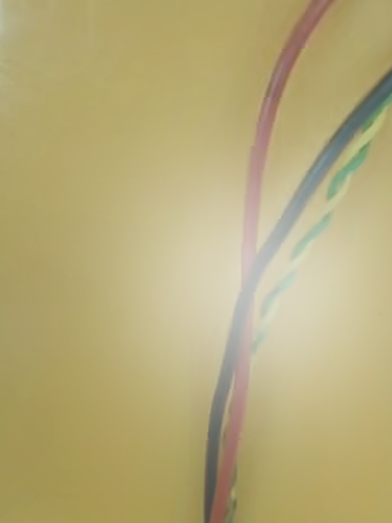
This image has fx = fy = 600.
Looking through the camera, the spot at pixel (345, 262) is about 0.08m away.
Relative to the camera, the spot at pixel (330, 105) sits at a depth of 0.08m.
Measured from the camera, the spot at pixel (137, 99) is 0.08m away.
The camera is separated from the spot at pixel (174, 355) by 0.08m.
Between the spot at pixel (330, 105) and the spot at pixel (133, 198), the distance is 0.03m.
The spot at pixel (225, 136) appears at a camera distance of 0.08m.
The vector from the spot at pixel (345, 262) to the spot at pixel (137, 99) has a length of 0.03m.
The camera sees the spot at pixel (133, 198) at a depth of 0.08m.
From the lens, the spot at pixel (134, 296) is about 0.08m away.
